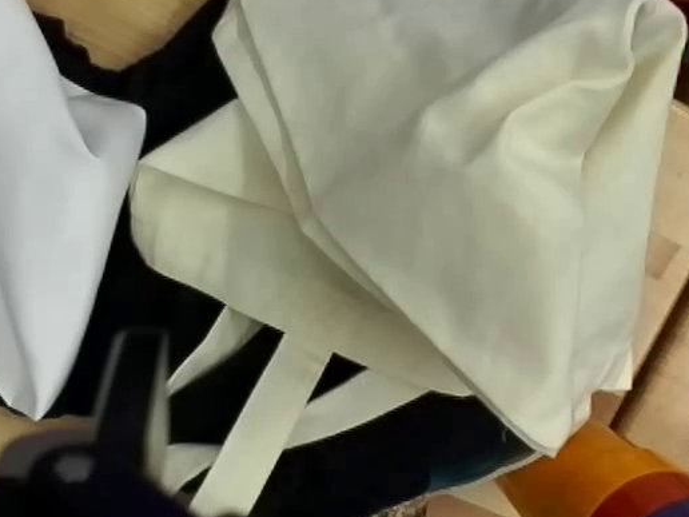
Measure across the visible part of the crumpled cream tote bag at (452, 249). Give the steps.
True size: about 22.6 cm
Opposite edges: (131, 198), (642, 280)
Size in pixels = sqrt((642 - 131)^2 + (280 - 198)^2) = 518 px
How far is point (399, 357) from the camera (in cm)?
41.8
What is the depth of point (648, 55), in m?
0.379
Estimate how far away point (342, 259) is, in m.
0.399
